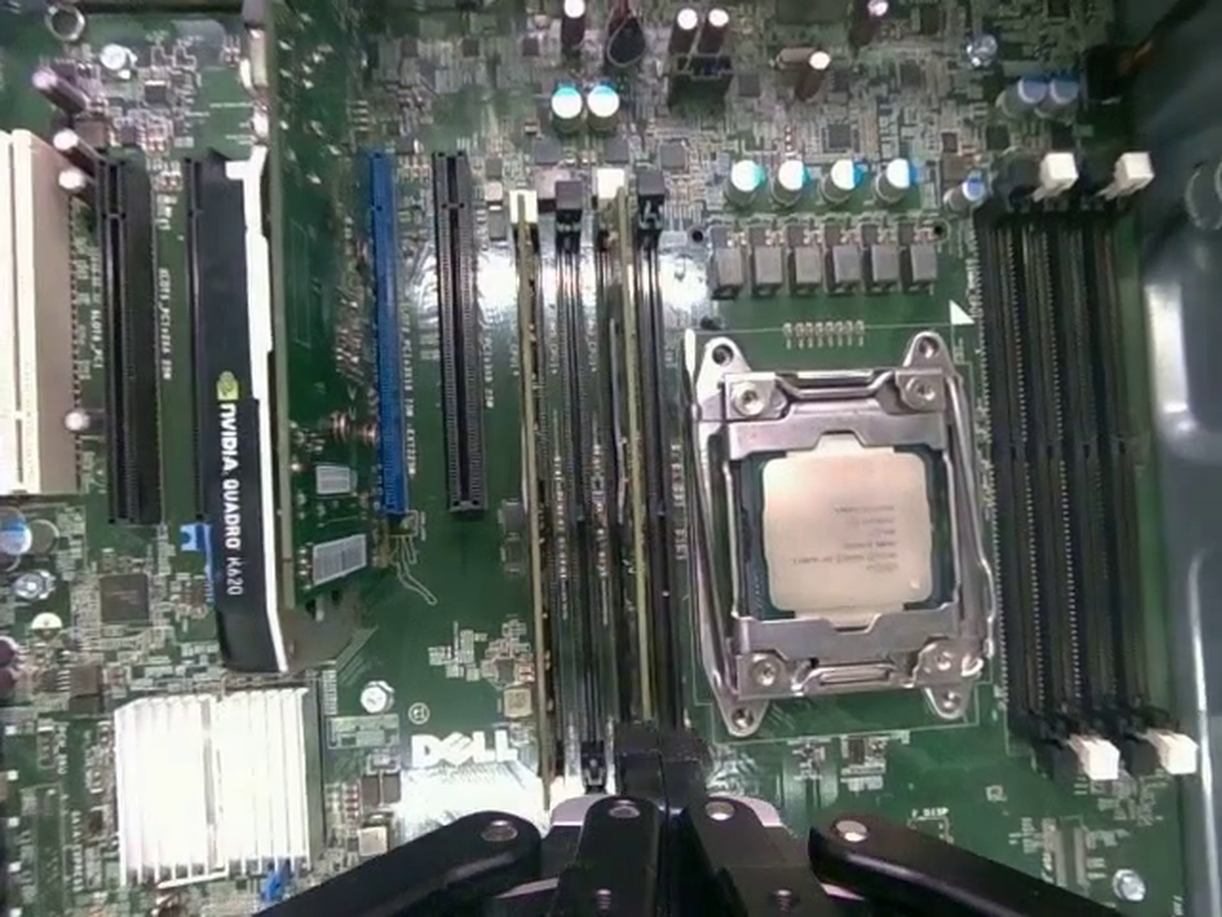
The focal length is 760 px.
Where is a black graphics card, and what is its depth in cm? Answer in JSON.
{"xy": [239, 383], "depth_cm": 12.4}
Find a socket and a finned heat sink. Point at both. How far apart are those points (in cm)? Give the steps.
Socket: pixel (850, 526), depth ~ 19.3 cm
Finned heat sink: pixel (210, 774), depth ~ 17.8 cm
Offset across the image ~ 16.7 cm
Depth offset = 19.3 - 17.8 = 1.5 cm
Total distance = sqrt(offset across the image**2 + depth offset**2) = sqrt(16.7**2 + 1.5**2) = 16.8 cm
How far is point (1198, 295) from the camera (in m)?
0.197
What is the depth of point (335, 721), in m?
0.191
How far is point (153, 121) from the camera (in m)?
0.193
